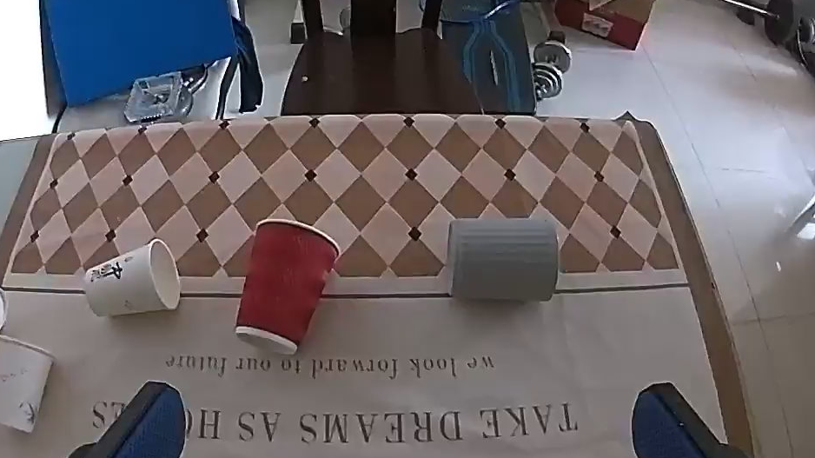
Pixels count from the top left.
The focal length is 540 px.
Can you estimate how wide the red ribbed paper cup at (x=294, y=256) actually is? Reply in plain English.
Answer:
It measures about 0.070 m.
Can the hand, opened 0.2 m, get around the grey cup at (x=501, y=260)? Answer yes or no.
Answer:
yes
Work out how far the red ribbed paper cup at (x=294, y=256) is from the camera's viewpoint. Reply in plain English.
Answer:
It's roughly 0.481 m from the lens.
